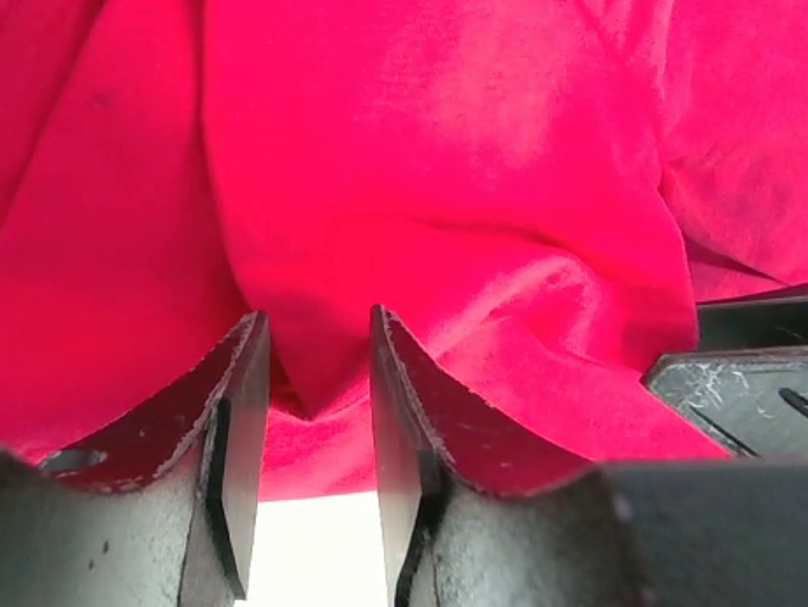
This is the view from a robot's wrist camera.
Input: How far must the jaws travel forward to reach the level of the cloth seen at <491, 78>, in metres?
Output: 0.072 metres more.
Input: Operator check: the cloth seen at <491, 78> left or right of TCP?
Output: Right, I think.
